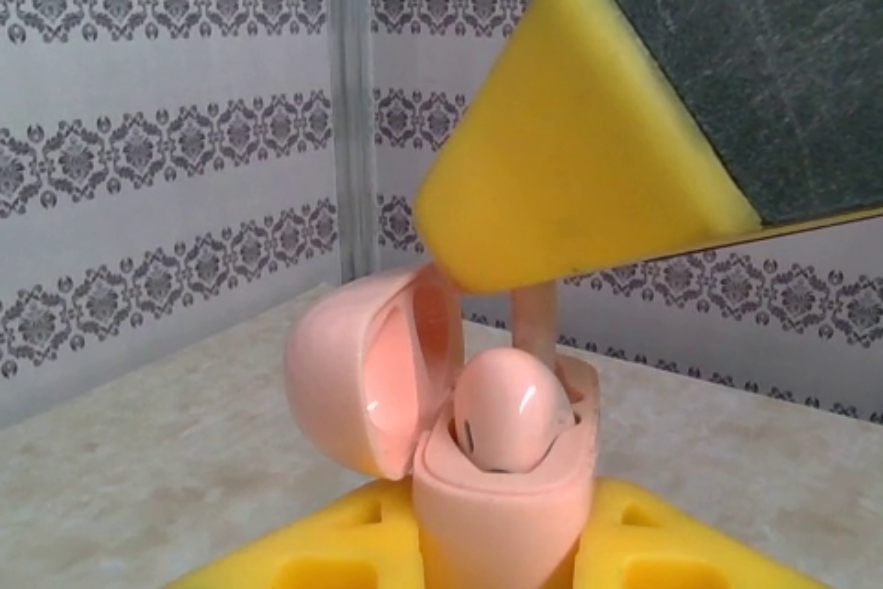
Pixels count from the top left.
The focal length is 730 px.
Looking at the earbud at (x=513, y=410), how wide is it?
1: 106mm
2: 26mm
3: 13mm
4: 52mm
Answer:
3
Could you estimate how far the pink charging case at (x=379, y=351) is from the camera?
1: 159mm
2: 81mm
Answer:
2
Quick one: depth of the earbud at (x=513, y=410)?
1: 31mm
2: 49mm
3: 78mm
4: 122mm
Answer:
3
